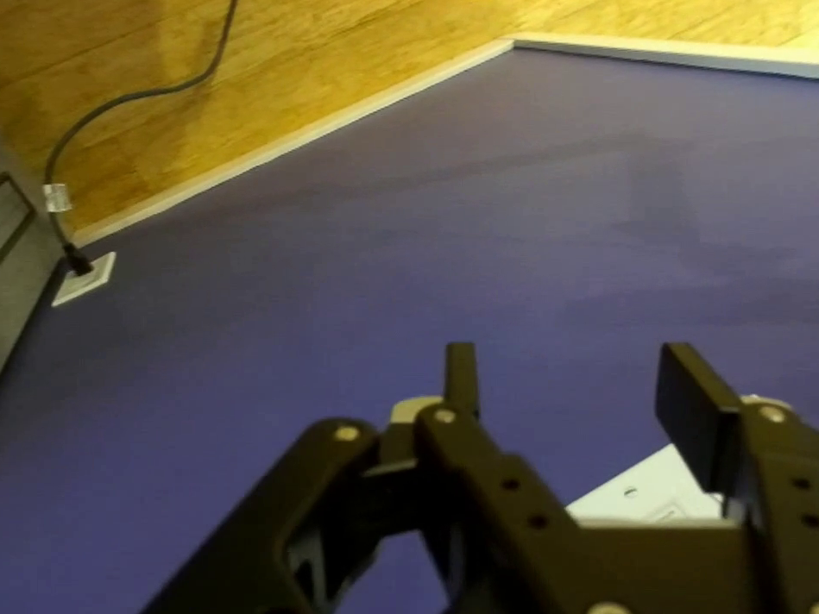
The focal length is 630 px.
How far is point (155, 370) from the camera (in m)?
0.611
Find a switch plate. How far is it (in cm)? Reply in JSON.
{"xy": [632, 491], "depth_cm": 31.4}
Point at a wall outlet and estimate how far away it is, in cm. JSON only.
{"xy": [84, 280], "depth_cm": 93.8}
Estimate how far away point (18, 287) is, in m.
0.865
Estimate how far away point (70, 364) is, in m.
0.694
